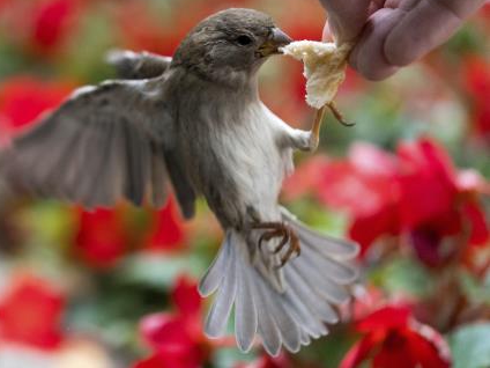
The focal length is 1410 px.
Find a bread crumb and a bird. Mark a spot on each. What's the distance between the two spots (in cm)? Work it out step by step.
Bread crumb: at (320, 68), depth ~ 50.8 cm
Bird: at (207, 161), depth ~ 52.2 cm
Offset in the image plane ~ 5.3 cm
Depth offset = 52.2 - 50.8 = 1.4 cm
Straight-line distance = sqrt(offset in the image plane**2 + depth offset**2) = sqrt(5.3**2 + 1.4**2) = 5.5 cm
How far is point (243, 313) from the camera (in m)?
0.522
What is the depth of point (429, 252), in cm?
63.4
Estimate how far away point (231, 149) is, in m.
0.515
